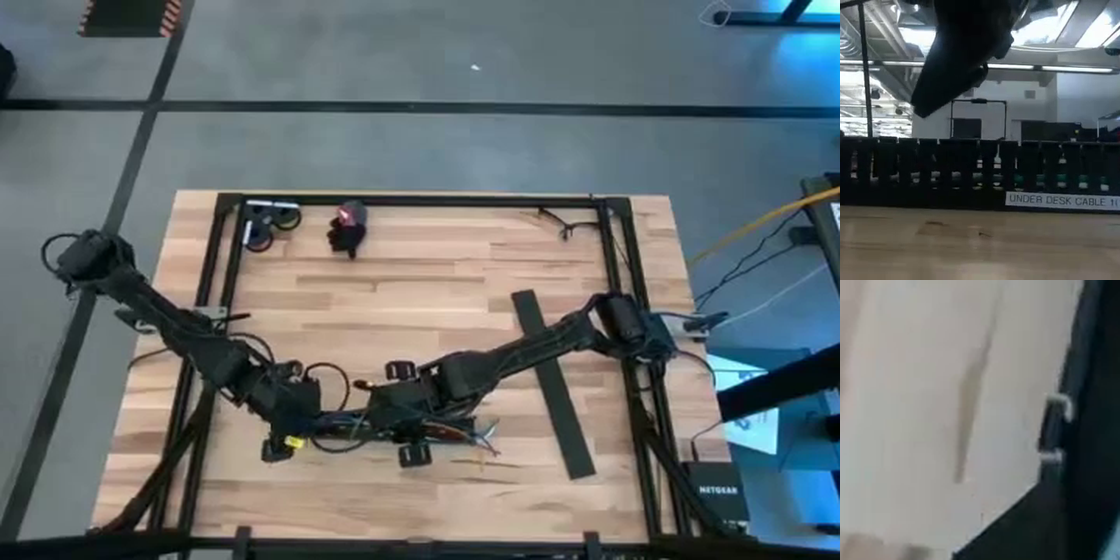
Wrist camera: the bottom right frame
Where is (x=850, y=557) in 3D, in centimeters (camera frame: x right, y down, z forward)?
(-3.8, 4.2, 19.5)

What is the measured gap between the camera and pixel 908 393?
0.668ft

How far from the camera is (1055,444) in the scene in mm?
183

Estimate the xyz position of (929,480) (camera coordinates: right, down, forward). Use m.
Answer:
(-0.014, 0.019, 0.194)

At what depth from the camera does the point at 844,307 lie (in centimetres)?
21.6

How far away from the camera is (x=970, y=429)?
194 millimetres

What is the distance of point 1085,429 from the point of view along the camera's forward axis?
0.181m

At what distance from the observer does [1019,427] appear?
0.189 metres

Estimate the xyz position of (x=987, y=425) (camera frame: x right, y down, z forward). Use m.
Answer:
(0.003, 0.002, 0.193)

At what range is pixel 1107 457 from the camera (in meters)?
0.178

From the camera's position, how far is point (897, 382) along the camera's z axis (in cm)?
20.5

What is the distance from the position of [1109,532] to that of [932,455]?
0.198 feet

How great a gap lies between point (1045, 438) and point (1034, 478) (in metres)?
0.012

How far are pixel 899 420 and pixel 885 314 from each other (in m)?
0.037

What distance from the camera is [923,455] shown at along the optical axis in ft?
0.646
